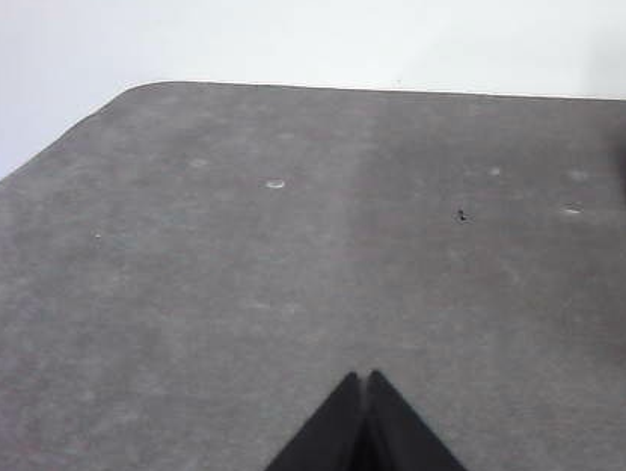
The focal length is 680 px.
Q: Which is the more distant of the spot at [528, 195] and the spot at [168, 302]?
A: That would be the spot at [528, 195].
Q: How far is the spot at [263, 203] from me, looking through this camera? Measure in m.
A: Maybe 0.502 m.
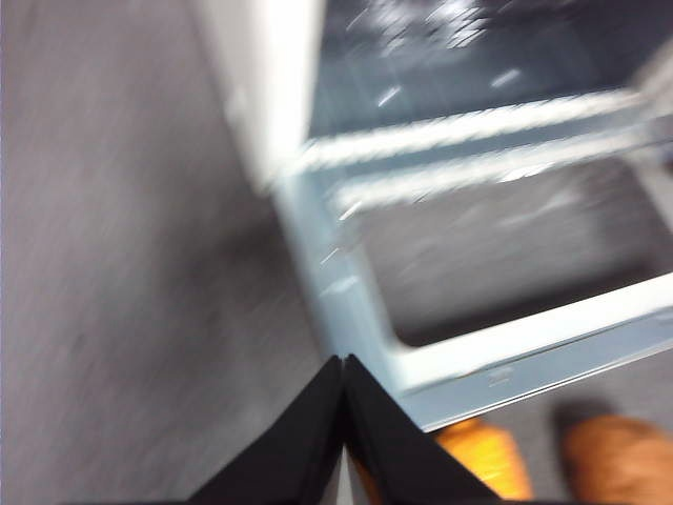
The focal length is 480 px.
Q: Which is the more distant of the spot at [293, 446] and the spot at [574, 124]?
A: That would be the spot at [574, 124].
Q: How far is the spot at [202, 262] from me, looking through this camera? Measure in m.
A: Maybe 0.295 m.
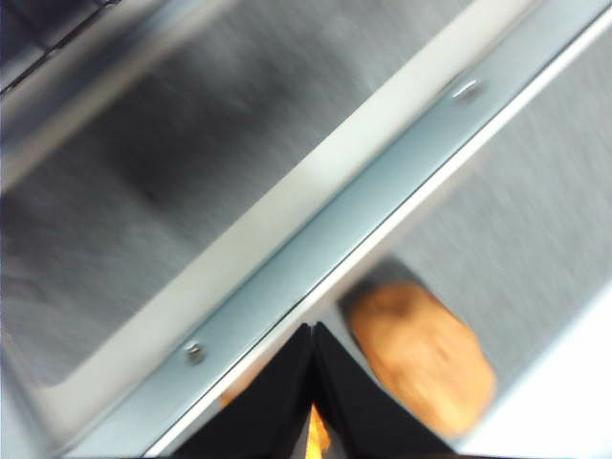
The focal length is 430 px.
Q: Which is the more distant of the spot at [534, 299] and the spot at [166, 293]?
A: That would be the spot at [534, 299].
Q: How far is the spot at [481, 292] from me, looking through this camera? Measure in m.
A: Maybe 0.291 m.
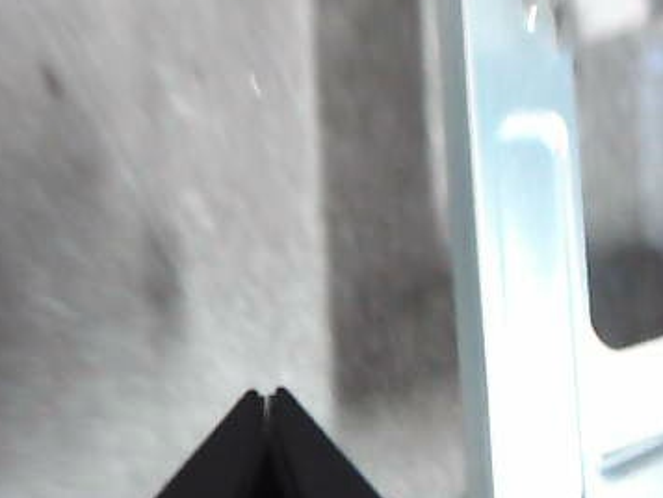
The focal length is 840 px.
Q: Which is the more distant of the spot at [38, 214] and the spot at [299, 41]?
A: That would be the spot at [299, 41].
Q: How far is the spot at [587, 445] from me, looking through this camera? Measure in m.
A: Maybe 0.157 m.
